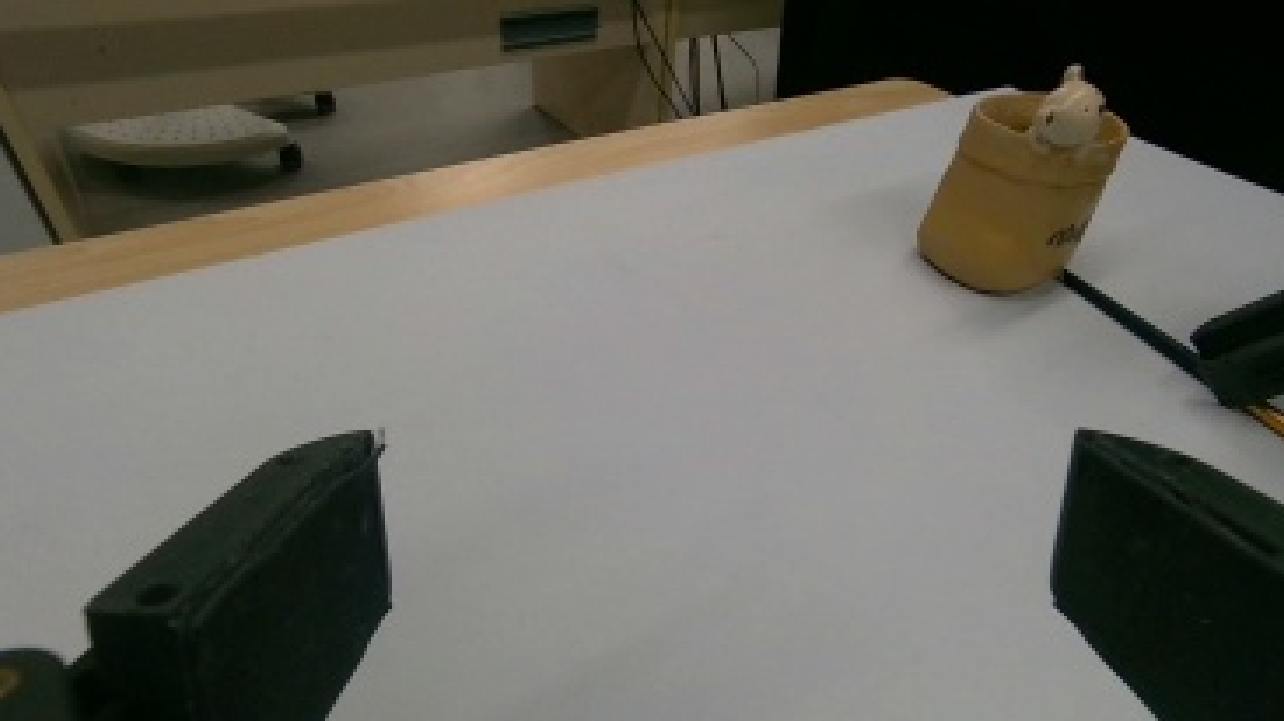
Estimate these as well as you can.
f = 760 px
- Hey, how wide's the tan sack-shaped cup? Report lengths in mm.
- 70 millimetres
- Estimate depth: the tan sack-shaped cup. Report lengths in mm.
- 362 millimetres
